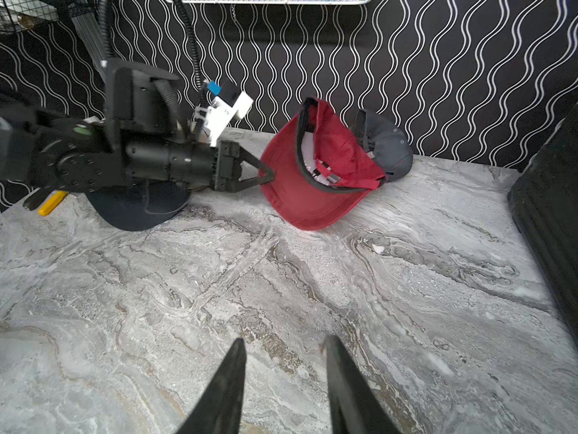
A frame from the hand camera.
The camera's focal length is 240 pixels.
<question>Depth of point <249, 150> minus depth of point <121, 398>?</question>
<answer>~35.3 cm</answer>
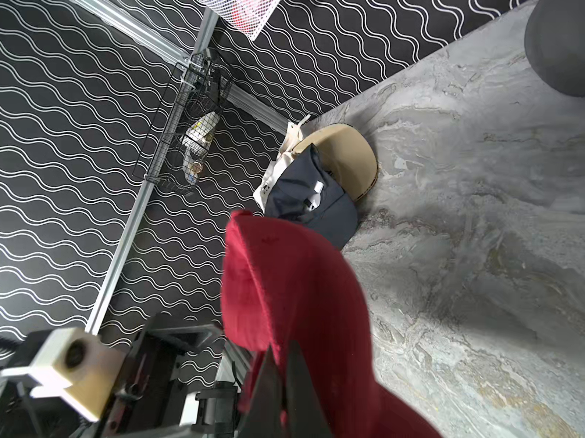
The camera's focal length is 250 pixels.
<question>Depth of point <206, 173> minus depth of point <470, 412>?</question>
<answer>~51.8 cm</answer>
